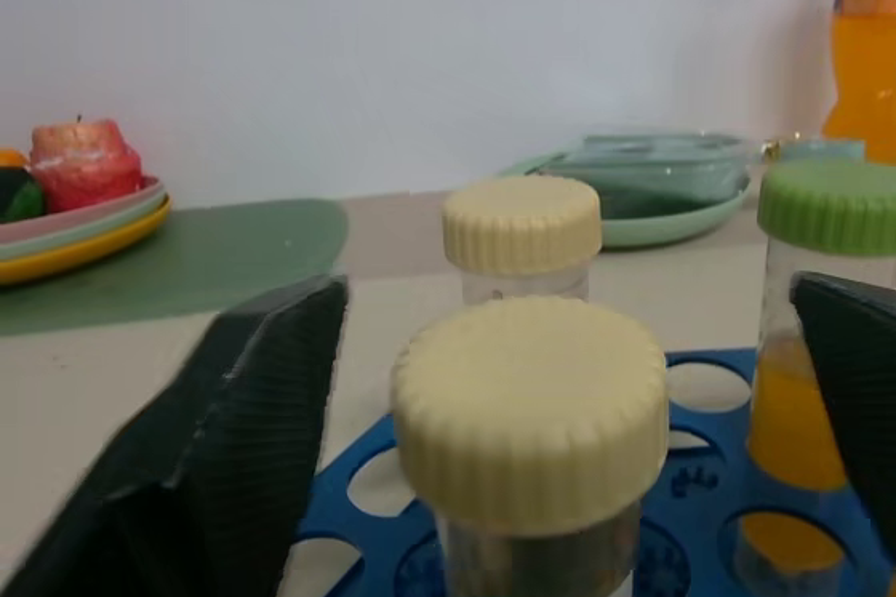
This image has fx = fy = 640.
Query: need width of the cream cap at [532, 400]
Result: About 32 mm.
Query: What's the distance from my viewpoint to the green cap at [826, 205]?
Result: About 122 mm.
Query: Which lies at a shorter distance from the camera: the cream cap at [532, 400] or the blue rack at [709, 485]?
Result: The cream cap.
